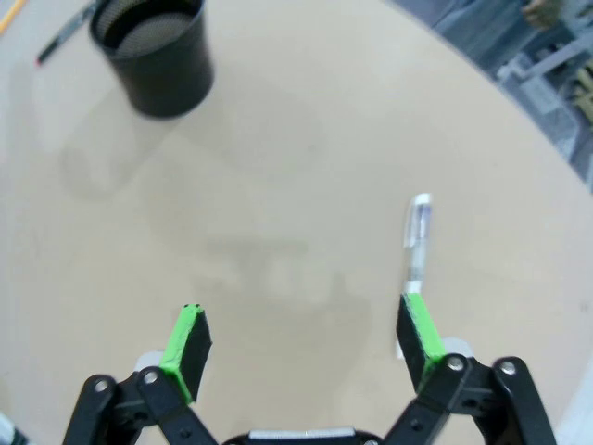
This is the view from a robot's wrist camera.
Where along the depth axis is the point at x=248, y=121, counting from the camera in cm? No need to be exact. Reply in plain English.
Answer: Around 27 centimeters.
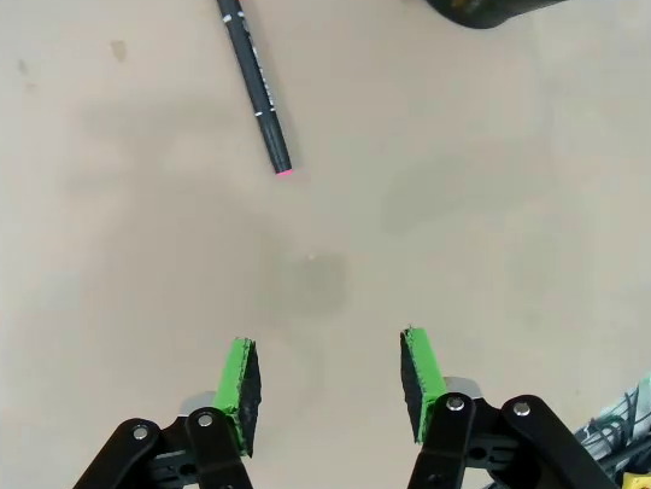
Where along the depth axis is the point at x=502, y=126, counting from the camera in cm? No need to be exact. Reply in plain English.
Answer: Around 24 centimeters.
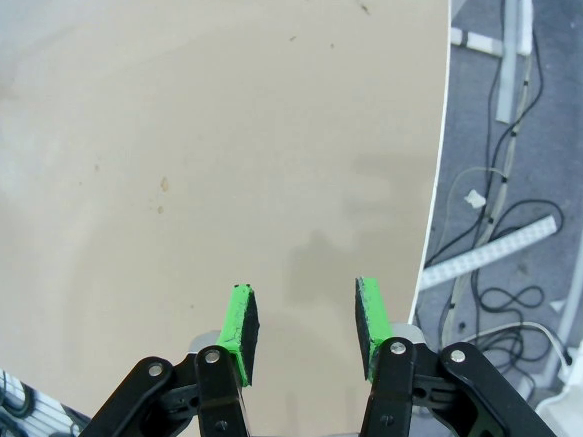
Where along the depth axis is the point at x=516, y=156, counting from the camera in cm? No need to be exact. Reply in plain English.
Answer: Around 106 centimeters.
